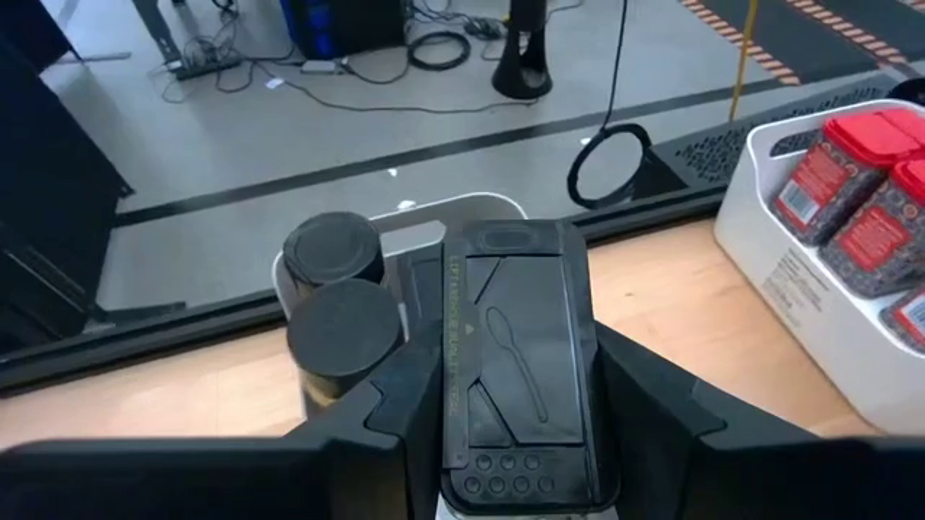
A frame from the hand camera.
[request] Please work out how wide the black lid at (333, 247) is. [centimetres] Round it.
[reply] 4 centimetres
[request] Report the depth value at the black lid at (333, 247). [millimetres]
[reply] 211 millimetres
